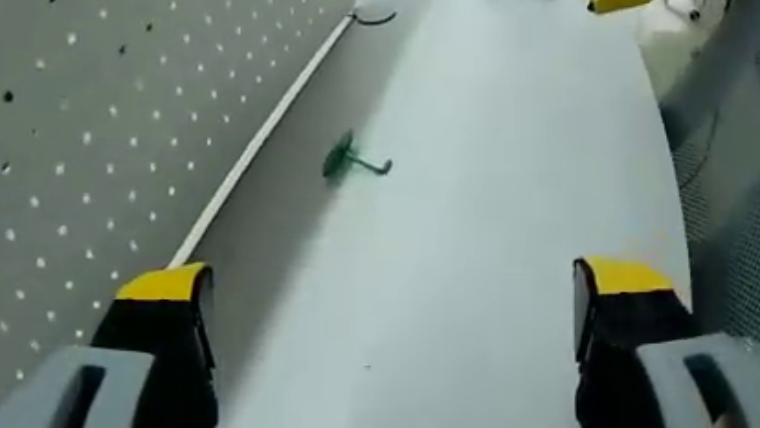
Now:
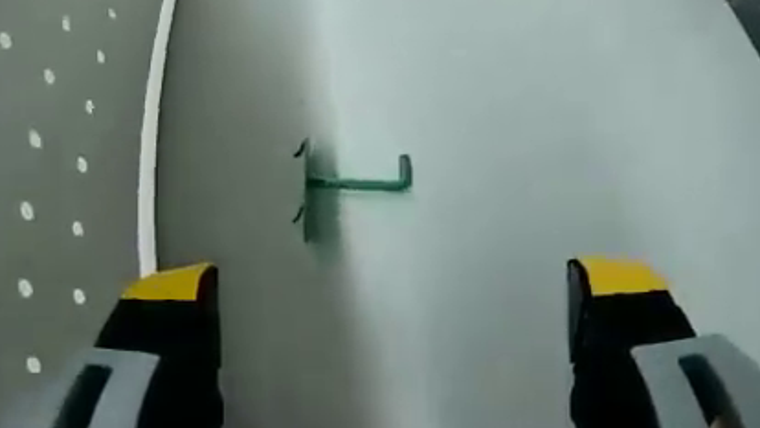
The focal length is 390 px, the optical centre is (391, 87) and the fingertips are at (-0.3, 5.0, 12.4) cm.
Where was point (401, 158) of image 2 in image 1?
[388, 160]
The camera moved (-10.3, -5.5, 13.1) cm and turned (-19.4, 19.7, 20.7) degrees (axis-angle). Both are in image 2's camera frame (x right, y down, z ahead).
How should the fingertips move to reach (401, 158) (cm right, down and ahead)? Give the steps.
Match in image 1: (388, 160)
Lens distortion: small
Without the rotation = (388, 160) rotated by (19.4, -19.7, -20.7) degrees = (254, 50)
Shift in x = 254 - 401 = -147 px
Pixels from centre = 254 - 391 = -137 px
Depth = (focal length × move right - pixels from centre × move ahead) / shift = (390 × (-10.3) - (-137) × 13.1) / (-147) = (-4017 - (-1794.7)) / (-147) = -2222.3 / (-147) = 15.1 cm
Right of the camera = (x - centre x) × depth / focal length = (401 - 391) × 15.1 / 390 = 0.4 cm
Down from the camera = (y - centre y) × depth / focal length = (158 - 87) × 15.1 / 390 = 2.7 cm
From the fingertips = (right, down, depth) - fingertips = (0.4, 2.7, 15.1) - (-0.3, 5.0, 12.4) = (0.7, -2.3, 2.7) cm
Between the fingers? no
